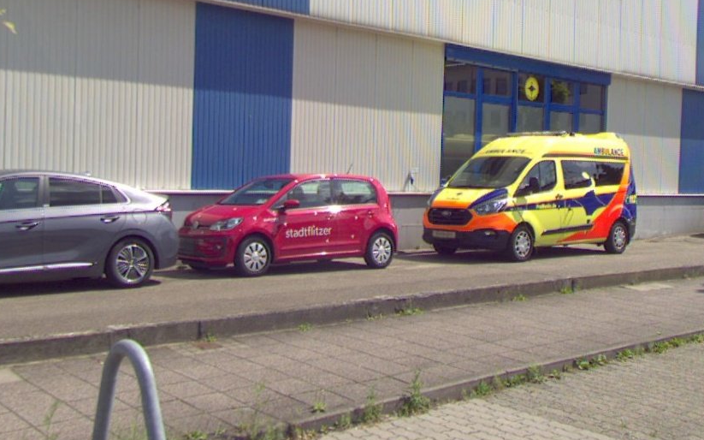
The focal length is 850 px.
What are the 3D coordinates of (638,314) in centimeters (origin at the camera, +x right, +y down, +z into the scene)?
(288, 91, 866)

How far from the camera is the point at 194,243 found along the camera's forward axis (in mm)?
12198

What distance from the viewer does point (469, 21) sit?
17.3 m

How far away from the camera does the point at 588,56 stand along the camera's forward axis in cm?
2014

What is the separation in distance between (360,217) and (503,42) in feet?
22.1

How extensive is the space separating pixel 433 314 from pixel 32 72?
7.06 meters

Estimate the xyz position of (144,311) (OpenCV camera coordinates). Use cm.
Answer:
(-214, 90, 881)

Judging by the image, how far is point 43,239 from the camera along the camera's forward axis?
986 centimetres

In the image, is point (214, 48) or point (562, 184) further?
point (562, 184)

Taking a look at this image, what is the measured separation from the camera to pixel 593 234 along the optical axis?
16884mm

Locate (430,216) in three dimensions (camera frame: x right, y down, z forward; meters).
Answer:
(1.46, -0.08, 15.85)

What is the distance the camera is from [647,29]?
2180 centimetres

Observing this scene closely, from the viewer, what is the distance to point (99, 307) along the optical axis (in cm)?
889

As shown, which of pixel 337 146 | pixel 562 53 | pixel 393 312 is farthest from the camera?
pixel 562 53

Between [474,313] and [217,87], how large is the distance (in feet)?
23.6

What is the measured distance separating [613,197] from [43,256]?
38.1 ft

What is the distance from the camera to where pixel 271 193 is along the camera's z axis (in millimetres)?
12271

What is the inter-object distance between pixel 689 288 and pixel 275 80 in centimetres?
745

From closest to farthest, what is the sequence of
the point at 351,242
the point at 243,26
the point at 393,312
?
the point at 393,312 < the point at 351,242 < the point at 243,26

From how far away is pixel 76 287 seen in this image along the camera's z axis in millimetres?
10574

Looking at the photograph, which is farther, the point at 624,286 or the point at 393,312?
the point at 624,286

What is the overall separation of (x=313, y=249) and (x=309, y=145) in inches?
119

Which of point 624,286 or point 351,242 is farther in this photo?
point 351,242
